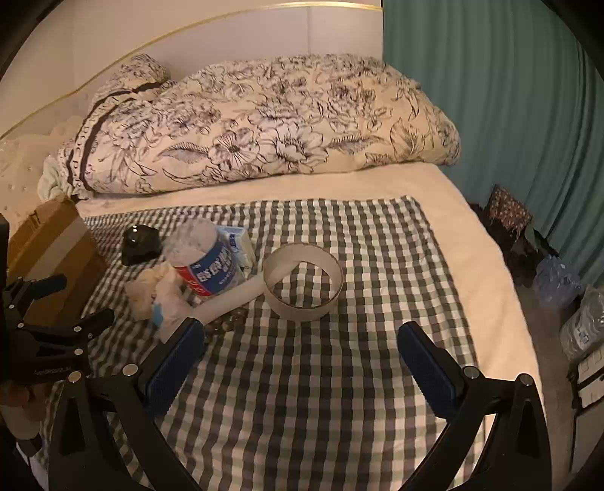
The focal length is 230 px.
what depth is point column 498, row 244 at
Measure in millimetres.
1049mm
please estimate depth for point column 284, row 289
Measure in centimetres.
26.2cm
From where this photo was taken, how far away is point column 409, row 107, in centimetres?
42.9cm
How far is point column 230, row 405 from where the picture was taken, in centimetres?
17.0cm
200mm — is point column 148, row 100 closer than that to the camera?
No
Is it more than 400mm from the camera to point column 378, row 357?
No
